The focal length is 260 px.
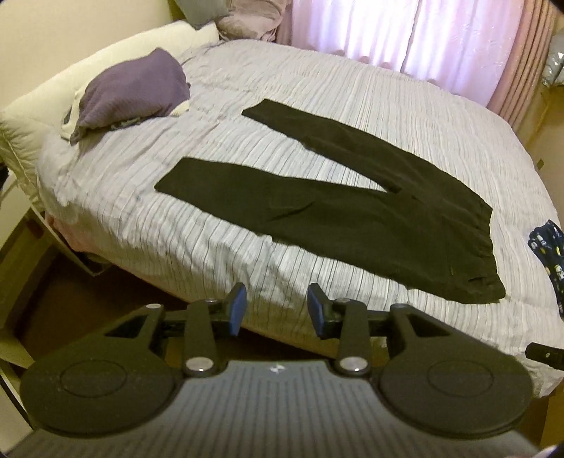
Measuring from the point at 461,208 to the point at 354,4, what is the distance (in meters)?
1.78

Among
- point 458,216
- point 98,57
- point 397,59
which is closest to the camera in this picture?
point 458,216

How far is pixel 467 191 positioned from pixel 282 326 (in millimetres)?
660

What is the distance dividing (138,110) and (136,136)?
0.265 feet

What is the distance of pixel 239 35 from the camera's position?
1.45m

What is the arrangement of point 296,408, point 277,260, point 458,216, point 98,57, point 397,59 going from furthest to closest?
1. point 397,59
2. point 98,57
3. point 458,216
4. point 277,260
5. point 296,408

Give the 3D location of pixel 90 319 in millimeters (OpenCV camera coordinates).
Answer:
(-829, 425, 911)

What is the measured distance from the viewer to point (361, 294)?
43.0 centimetres

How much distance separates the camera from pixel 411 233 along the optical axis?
0.52 m

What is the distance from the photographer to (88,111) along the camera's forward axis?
0.57 metres

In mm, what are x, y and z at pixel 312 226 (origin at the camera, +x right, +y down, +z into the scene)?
(73, 2, 521)

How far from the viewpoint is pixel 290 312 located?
1.507 feet

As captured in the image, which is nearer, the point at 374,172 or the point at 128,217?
the point at 128,217

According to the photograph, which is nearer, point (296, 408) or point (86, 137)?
point (296, 408)

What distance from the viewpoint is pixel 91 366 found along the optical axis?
50 millimetres

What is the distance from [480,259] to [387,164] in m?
0.37

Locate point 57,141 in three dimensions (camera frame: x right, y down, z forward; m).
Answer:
(-0.802, -0.307, 0.684)

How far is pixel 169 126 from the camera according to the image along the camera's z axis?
0.73m

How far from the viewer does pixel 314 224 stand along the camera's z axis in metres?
0.53

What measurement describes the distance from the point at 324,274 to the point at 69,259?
1.33 metres

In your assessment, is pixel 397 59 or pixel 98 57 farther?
pixel 397 59

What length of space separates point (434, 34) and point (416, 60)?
293 mm

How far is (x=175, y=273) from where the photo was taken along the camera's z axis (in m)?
0.52
